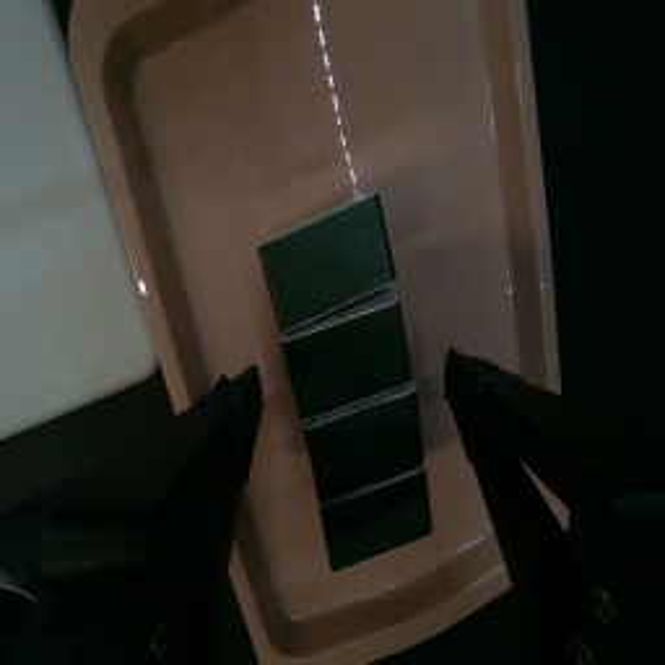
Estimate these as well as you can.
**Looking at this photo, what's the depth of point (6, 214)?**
I'd estimate 14.2cm.

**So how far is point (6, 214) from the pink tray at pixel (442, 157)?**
My estimate is 16.4cm.

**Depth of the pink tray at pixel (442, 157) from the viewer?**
About 16.7cm.

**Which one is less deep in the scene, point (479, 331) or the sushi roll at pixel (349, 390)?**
The sushi roll at pixel (349, 390) is closest.

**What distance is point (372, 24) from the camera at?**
It's 15.4cm away.

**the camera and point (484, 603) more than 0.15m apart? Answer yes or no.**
Yes

